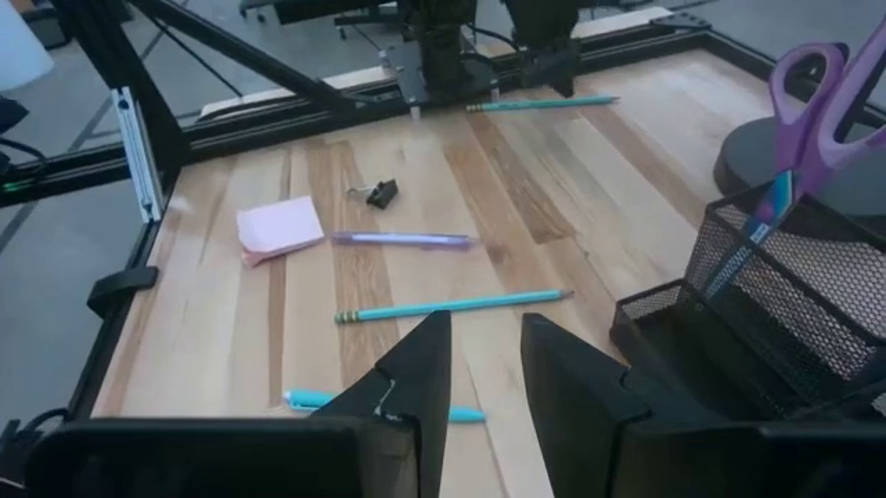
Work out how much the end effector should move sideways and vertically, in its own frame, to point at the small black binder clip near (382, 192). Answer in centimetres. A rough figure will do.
left by 7 / down by 5

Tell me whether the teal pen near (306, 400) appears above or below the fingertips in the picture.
below

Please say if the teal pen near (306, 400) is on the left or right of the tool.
left

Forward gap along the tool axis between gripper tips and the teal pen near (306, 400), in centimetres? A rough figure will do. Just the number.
15

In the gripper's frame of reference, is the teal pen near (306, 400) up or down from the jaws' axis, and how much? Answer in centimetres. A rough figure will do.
down by 15

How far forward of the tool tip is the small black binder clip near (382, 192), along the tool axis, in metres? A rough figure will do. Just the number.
0.35

